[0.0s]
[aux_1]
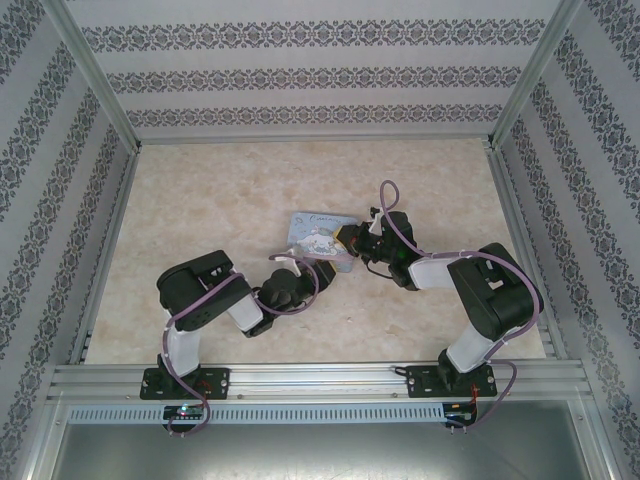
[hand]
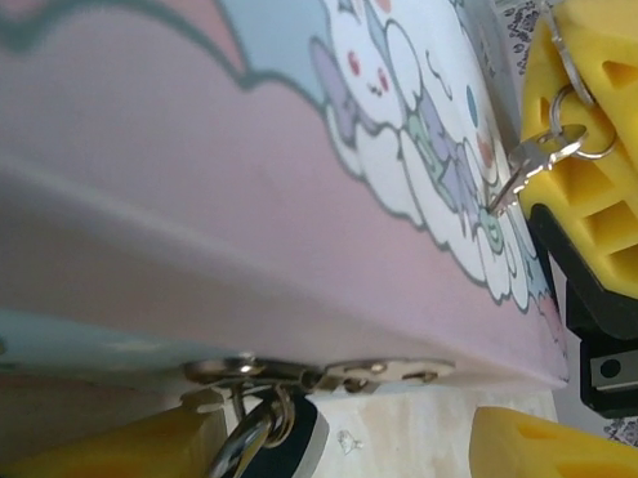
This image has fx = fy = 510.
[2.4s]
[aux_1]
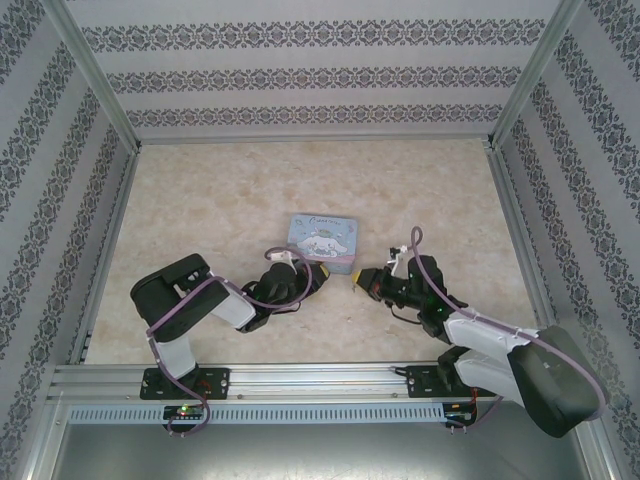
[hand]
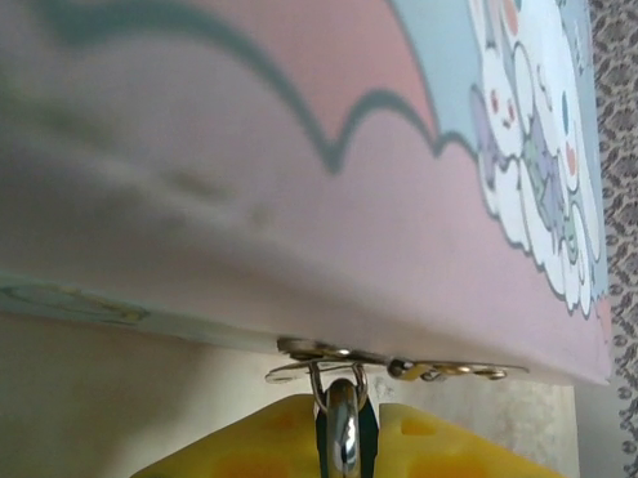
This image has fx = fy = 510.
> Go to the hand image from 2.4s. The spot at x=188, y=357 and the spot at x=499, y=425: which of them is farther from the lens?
The more distant is the spot at x=499, y=425.
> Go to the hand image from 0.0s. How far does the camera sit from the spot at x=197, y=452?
It's about 7.8 centimeters away.
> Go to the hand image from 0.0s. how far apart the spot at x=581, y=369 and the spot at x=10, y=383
14.6 centimeters
